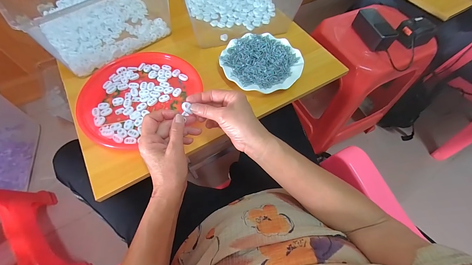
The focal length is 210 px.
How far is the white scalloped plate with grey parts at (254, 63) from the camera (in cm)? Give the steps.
Edge pixels: (218, 62), (304, 62)
Actual size: about 19.9 cm
Size in pixels = 304 - 218 = 86 px
Depth = focal length * actual size / size in pixels = 210 * 19.9 / 86 = 48.6 cm
